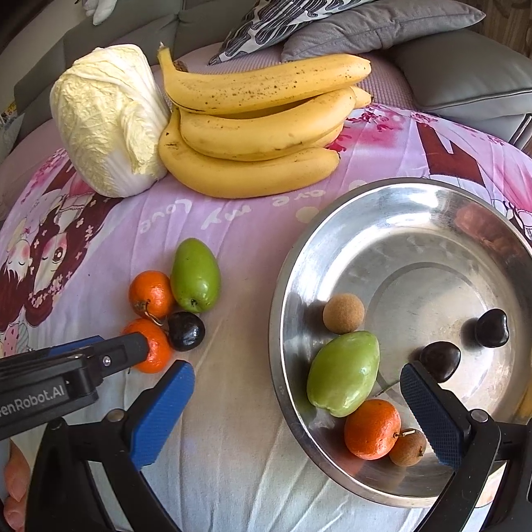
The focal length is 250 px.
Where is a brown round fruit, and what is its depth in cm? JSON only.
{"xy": [344, 309], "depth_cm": 15.3}
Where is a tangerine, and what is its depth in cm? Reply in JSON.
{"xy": [372, 429], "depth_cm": 11.8}
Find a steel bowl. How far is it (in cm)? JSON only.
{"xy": [429, 257], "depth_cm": 18.5}
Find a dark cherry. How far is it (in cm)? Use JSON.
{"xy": [492, 333], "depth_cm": 14.1}
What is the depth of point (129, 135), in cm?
12.9
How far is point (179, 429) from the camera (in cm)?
14.3
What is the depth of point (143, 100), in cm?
13.3
